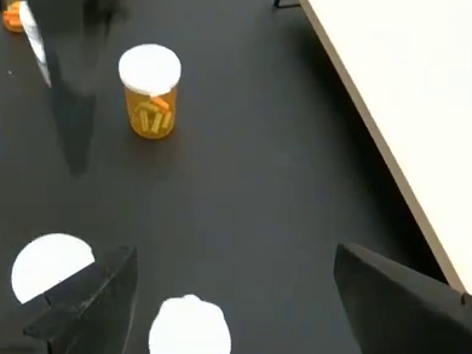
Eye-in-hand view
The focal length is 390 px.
Input: pointing at the white-capped bottle at pixel 189,343: required horizontal and vertical move
In centimetres, please. No need to be exact. Return JSON. Count right and up as positive.
Output: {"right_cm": -1, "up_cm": -8}
Input: With 10 cm more along my pointing direction, would I still be short of the white-capped bottle at pixel 189,343? Return JSON.
Output: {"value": false}
